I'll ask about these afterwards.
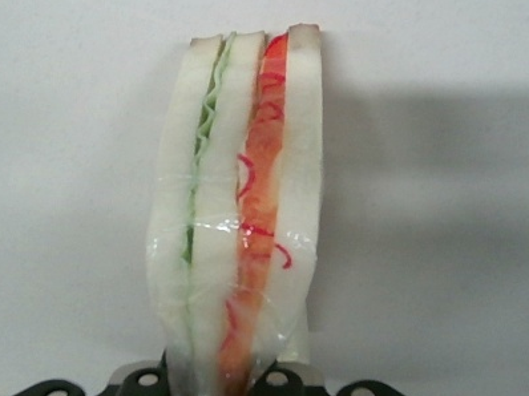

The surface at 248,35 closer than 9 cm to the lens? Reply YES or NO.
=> NO
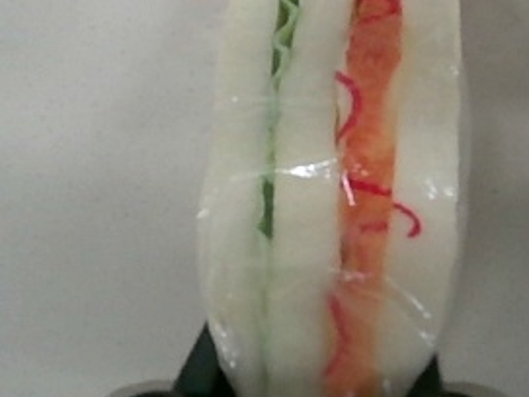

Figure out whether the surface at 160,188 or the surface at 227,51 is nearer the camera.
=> the surface at 227,51
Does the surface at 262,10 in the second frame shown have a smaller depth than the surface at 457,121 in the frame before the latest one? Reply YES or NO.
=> YES
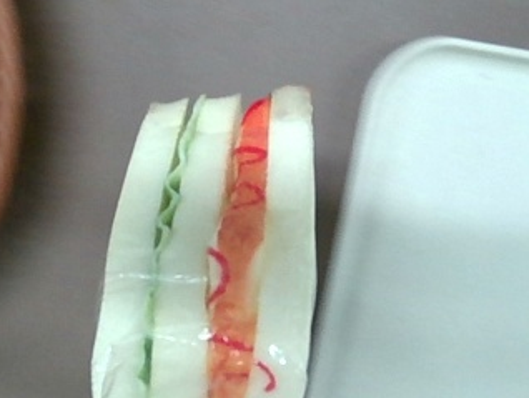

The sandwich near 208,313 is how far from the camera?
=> 13.6 cm
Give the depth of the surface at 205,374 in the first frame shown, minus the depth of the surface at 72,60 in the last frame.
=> -19.9 cm
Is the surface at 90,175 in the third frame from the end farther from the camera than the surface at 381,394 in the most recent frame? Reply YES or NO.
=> NO
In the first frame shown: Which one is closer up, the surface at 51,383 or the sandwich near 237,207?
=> the surface at 51,383
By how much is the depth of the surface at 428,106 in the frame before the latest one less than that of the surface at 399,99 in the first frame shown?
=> 6.2 cm
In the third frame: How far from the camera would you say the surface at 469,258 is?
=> 32.5 cm
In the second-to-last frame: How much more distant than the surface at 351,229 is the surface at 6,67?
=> 9.0 cm
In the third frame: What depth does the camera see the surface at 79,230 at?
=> 33.6 cm
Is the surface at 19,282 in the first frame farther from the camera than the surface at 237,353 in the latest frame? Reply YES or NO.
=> YES
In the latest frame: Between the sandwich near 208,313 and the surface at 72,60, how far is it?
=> 22.2 cm
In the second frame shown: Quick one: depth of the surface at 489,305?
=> 21.3 cm
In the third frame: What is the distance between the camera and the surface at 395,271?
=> 32.8 cm
